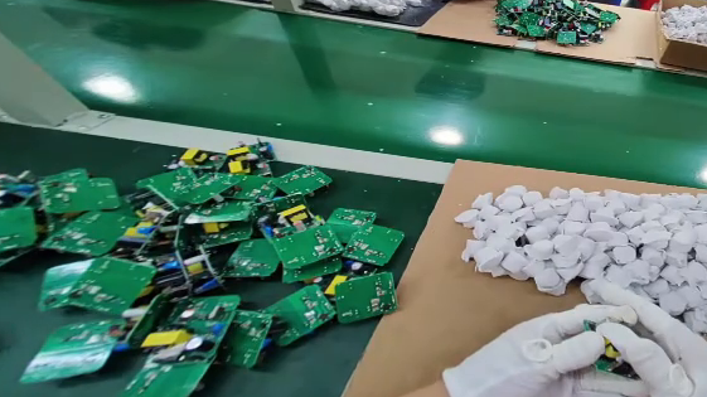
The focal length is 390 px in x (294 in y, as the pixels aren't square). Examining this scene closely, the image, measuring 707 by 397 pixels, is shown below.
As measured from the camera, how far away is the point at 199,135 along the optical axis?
1.934ft

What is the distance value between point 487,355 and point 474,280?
4.07 inches

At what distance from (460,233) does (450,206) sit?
4.3 cm

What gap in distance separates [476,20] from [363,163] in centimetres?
53.8

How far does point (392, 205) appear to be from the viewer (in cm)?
46.4

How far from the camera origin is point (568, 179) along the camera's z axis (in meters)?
0.39

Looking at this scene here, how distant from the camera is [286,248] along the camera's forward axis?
41.8 cm

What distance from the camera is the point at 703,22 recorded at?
57.7 centimetres

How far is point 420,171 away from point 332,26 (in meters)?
0.58

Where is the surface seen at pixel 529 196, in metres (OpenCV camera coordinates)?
(0.164, 0.006, 0.392)

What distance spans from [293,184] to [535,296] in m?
0.29

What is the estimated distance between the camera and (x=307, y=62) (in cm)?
99.5

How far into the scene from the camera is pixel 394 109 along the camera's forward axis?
1323mm

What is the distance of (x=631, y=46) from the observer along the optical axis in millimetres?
619

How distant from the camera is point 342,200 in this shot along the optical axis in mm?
489

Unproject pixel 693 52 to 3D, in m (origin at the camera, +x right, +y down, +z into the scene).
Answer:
(0.580, -0.348, 0.515)

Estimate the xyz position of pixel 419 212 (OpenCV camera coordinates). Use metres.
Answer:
(0.062, 0.023, 0.448)
